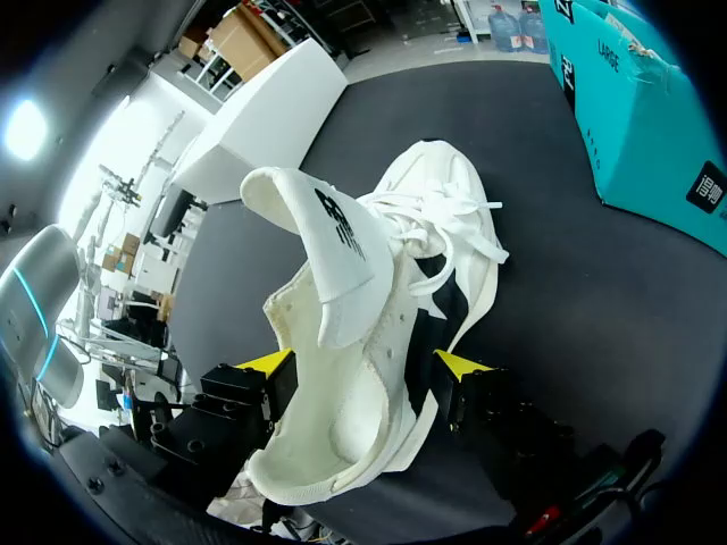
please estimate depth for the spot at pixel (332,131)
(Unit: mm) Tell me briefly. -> About 359 millimetres from the camera.
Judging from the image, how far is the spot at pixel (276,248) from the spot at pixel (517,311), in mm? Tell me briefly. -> They're about 299 millimetres apart.
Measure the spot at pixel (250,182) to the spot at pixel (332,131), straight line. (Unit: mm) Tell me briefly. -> I get 358 millimetres.
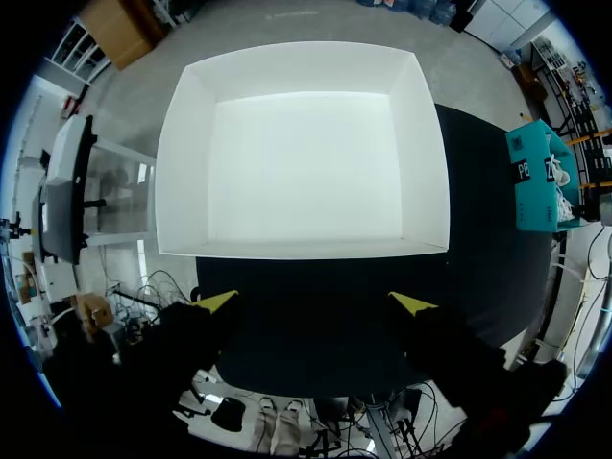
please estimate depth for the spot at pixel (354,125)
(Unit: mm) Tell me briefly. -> About 336 millimetres from the camera.
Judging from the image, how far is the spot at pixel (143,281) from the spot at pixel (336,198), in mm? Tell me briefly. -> They're about 1682 millimetres apart.
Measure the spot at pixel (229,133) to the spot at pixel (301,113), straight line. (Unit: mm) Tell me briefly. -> I get 146 millimetres.
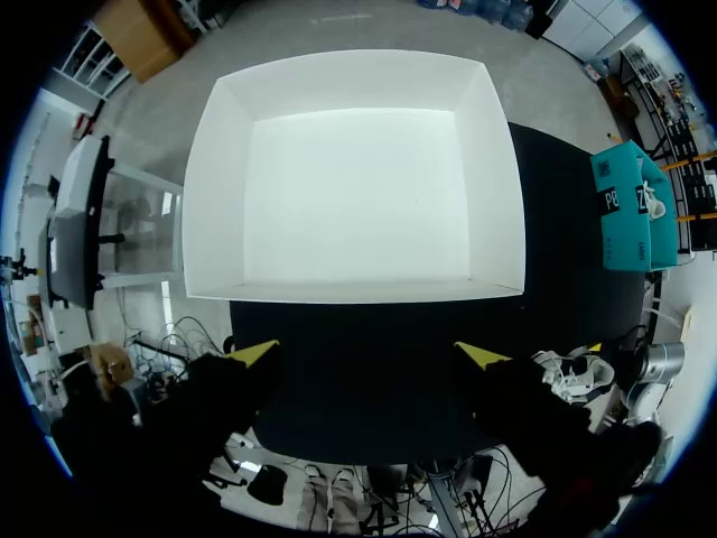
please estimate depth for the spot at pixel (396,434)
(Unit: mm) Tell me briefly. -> About 358 millimetres from the camera.
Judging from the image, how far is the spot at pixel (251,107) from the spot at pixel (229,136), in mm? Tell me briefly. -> They're about 80 millimetres apart.
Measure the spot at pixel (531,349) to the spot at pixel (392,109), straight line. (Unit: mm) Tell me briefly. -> I get 510 millimetres.
